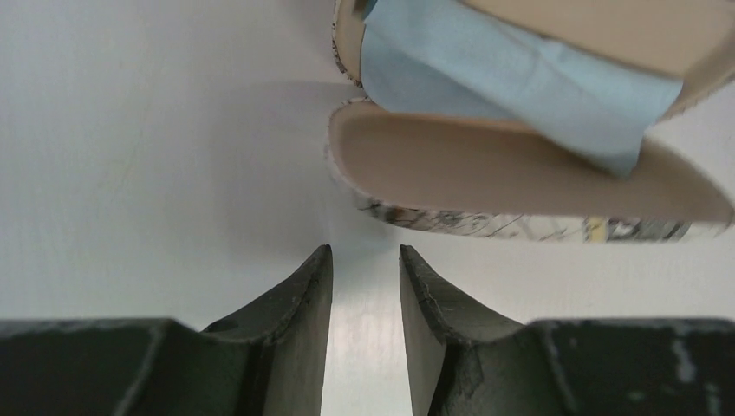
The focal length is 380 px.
The gripper's remaining advance to be level with the light-blue cloth at (452, 64) is 35 mm.
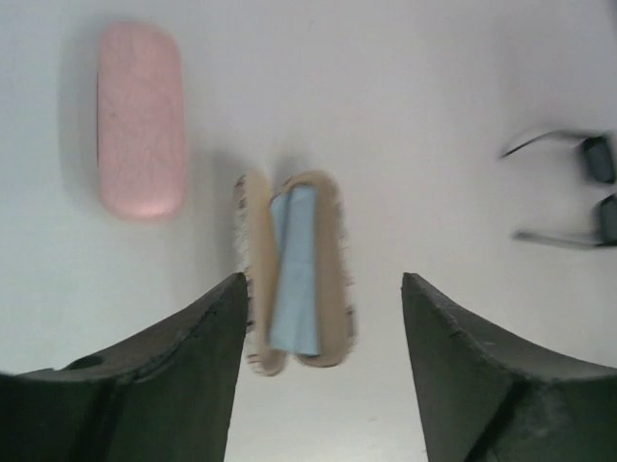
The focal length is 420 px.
The gripper's remaining advance to be level with the pink case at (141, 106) is 189 mm.
